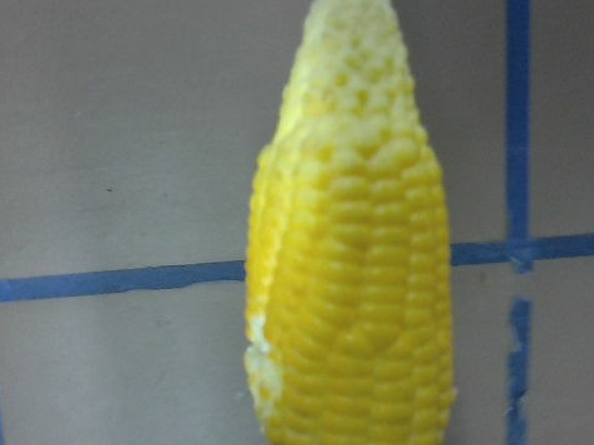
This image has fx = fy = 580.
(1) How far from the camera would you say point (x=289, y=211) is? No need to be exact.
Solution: 12 cm
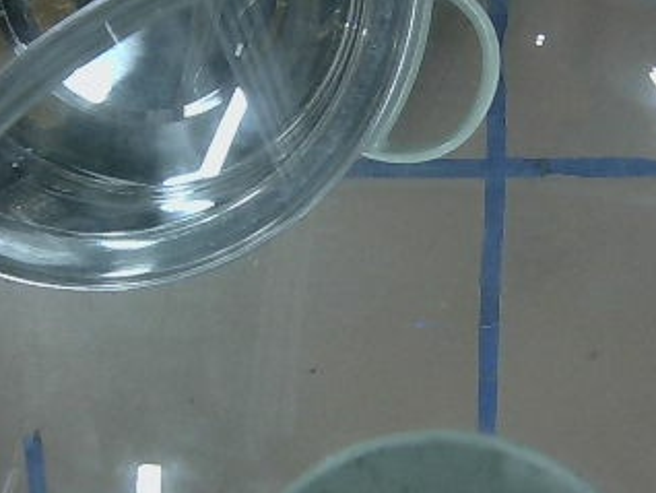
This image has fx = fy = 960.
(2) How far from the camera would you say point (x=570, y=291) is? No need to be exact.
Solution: 49 cm
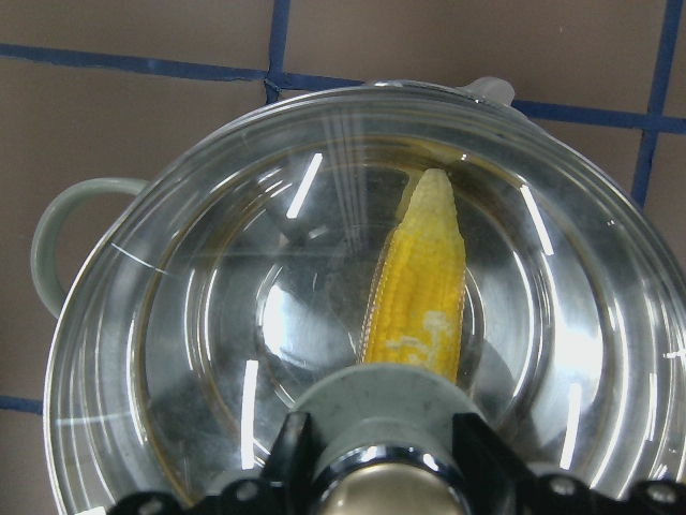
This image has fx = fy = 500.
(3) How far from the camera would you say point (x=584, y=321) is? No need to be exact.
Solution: 23 cm
